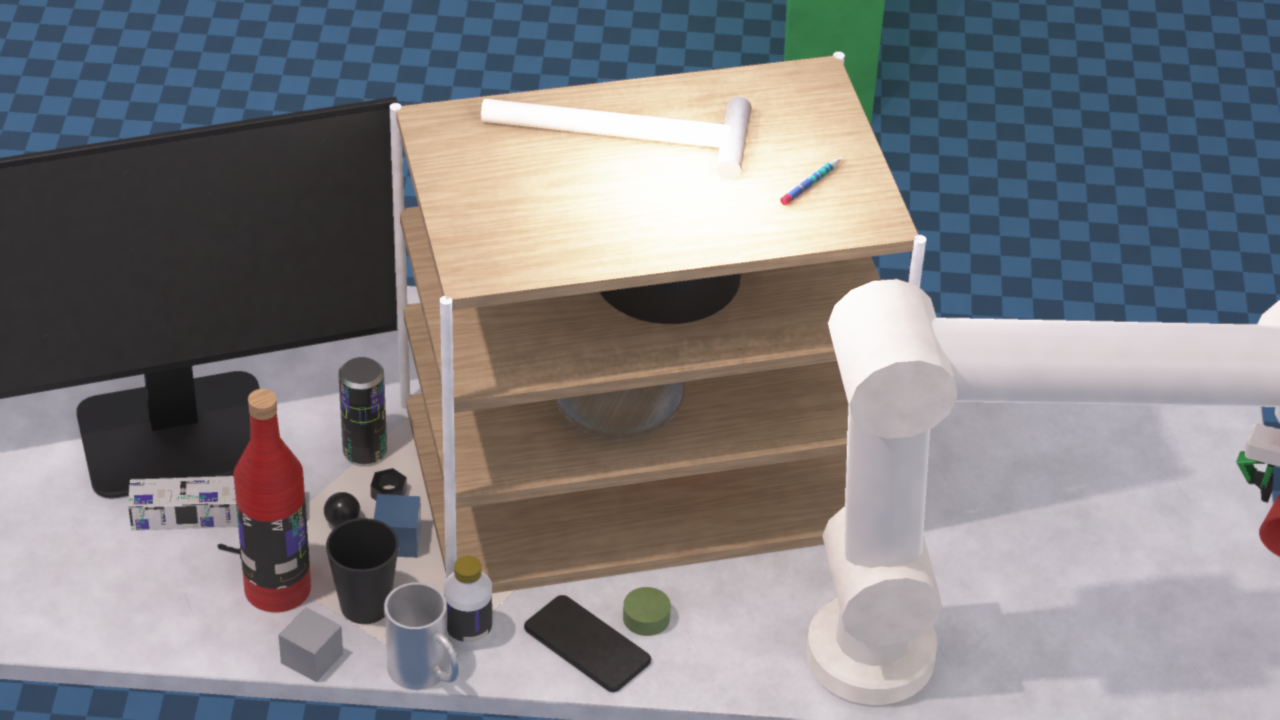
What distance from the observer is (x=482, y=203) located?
3.103 m

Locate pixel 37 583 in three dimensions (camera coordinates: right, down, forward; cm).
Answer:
(-68.3, 25.3, 331.0)

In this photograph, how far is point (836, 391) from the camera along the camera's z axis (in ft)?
10.957

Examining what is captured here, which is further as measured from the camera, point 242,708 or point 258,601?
point 242,708

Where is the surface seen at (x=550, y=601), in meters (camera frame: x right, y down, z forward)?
(-0.101, 0.273, 3.306)

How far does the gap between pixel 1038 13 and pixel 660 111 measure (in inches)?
100.86

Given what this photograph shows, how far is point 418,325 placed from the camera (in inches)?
133.74

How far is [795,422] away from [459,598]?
0.431 meters

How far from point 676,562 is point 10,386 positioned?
790mm

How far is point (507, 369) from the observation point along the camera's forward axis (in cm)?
313.5

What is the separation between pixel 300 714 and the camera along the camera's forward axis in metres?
4.338

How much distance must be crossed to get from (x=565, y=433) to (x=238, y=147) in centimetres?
48.2

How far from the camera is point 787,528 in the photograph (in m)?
3.386

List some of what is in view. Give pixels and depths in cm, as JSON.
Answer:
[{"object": "hammer", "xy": [636, 127], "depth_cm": 317.0}, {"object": "pen", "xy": [809, 182], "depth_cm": 313.1}]

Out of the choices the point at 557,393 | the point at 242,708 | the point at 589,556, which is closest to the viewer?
the point at 557,393

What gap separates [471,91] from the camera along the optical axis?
541.5cm

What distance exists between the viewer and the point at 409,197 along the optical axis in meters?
5.193

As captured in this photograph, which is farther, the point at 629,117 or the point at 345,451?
the point at 345,451
